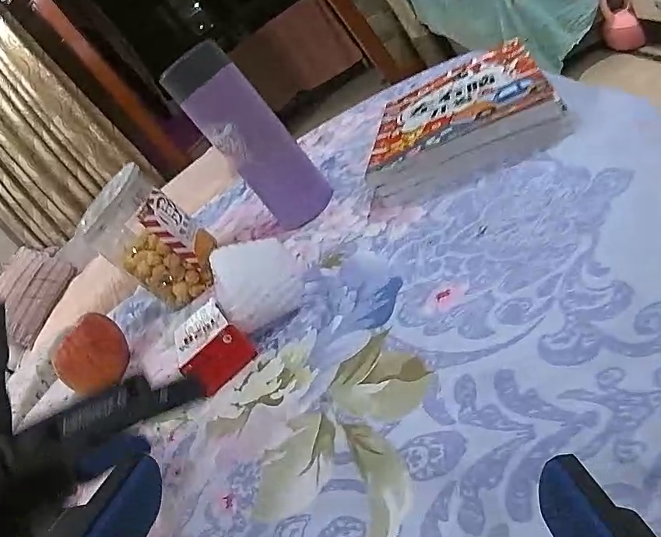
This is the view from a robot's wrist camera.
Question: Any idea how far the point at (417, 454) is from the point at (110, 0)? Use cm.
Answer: approx 389.1 cm

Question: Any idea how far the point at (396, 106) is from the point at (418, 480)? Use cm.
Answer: approx 38.7 cm

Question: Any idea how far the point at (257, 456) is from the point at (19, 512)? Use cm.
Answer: approx 12.9 cm

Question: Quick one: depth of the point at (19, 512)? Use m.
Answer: Somewhere near 0.163 m.

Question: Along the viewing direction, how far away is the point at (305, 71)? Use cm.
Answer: It's roughly 361.9 cm from the lens.

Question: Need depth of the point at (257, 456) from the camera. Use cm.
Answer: 23.8 cm or so.

